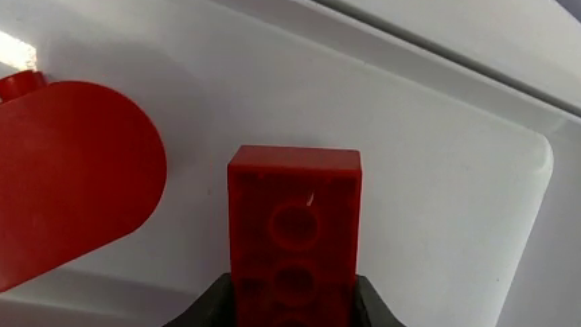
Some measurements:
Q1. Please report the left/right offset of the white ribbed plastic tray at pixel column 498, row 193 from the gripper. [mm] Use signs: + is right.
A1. 75

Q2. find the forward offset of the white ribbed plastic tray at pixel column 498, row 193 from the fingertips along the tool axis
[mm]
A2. 55

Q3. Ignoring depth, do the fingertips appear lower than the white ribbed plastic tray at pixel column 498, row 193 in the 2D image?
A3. yes

